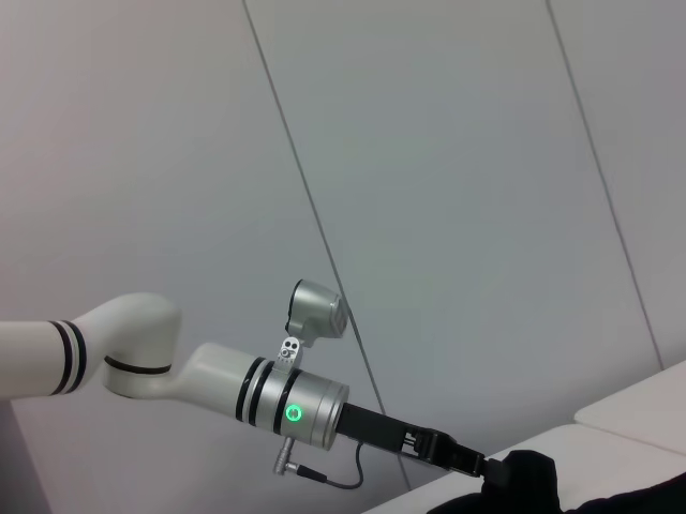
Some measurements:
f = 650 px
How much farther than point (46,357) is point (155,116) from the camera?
about 0.292 metres

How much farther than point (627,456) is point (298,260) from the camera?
about 0.128 metres

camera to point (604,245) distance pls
about 0.897 metres

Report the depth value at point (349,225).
about 0.825 metres

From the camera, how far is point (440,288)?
about 0.852 metres

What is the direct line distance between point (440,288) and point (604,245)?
about 0.241 metres

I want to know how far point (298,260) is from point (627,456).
about 0.427 metres

